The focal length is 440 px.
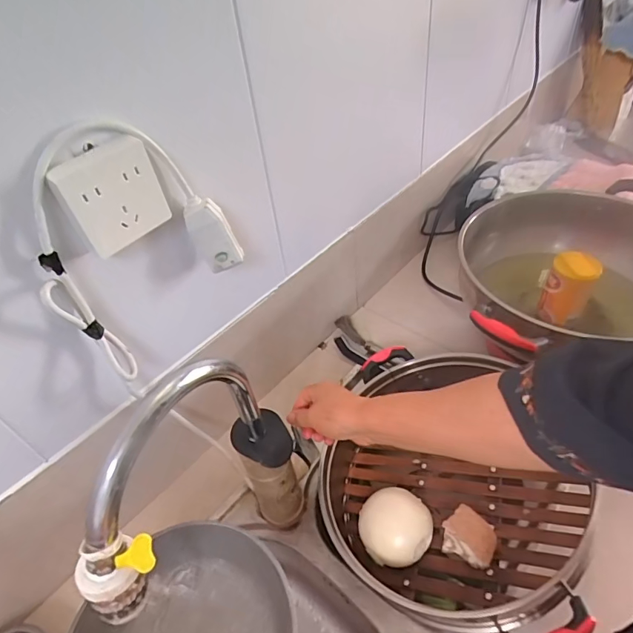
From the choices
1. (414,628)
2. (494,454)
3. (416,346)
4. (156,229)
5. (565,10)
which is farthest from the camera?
(565,10)

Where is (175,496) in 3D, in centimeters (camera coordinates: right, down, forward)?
(-21.5, 27.5, 67.0)

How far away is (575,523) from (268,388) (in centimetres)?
50.3

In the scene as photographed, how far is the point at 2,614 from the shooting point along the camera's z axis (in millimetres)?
527

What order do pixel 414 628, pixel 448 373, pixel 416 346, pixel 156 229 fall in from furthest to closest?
pixel 416 346
pixel 448 373
pixel 414 628
pixel 156 229

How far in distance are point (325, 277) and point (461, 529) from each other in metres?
0.44

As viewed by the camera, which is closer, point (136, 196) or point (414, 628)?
point (136, 196)

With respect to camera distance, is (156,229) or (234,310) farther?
(234,310)

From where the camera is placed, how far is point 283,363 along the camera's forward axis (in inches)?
32.53

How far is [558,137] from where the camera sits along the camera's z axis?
1.20 metres

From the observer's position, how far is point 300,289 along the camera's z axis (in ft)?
2.50

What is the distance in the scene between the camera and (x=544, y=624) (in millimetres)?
482

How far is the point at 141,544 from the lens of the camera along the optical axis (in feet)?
1.04

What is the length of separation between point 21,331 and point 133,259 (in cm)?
12.8

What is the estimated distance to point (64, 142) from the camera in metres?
0.38

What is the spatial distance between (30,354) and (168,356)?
167mm

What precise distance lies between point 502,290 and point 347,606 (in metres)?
0.58

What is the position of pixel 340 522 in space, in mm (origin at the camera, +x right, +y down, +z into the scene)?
(36, 307, 657)

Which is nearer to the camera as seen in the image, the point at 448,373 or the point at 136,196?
the point at 136,196

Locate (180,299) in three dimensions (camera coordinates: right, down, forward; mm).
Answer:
(-173, -21, 560)

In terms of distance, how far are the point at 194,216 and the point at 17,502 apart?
380 millimetres

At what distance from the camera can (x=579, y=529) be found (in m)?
0.53

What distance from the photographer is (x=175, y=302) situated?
1.828 feet
